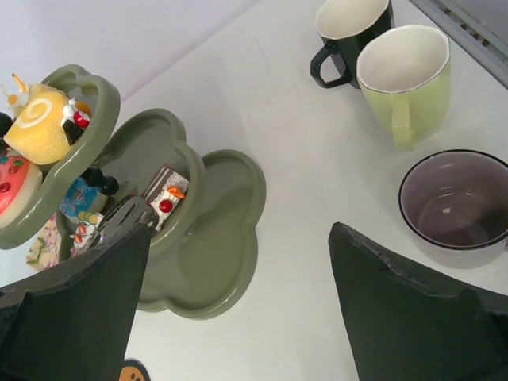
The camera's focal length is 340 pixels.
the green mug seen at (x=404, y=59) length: 126 millimeters
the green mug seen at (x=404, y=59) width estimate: 81 millimeters
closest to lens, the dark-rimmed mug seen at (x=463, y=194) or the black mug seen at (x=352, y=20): the dark-rimmed mug
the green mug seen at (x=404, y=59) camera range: 356 millimeters
